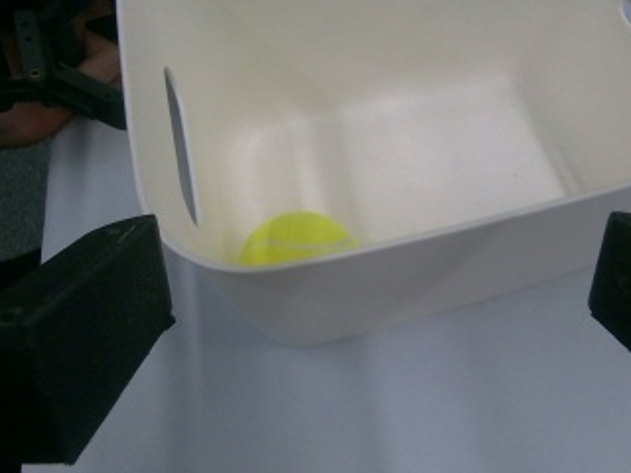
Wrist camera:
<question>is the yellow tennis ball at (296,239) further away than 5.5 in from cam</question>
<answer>Yes.</answer>
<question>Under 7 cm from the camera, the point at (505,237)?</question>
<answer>No.</answer>
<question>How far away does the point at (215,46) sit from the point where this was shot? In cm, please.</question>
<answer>24.6 cm.</answer>
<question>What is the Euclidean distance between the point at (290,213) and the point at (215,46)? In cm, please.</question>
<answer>10.9 cm.</answer>
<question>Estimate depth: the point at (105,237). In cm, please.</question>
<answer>8.0 cm.</answer>
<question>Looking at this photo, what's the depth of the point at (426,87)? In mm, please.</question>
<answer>314 mm.</answer>
